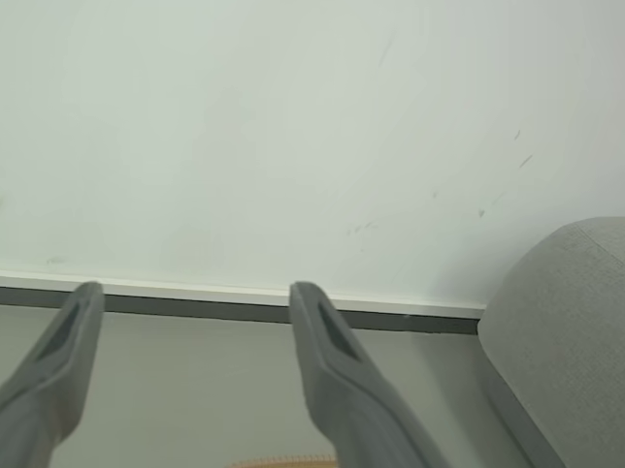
point (558, 47) or point (231, 34) farther away: Point (558, 47).
distant one of point (587, 291), point (196, 352): Point (196, 352).
point (218, 380) depth value: 695 millimetres.
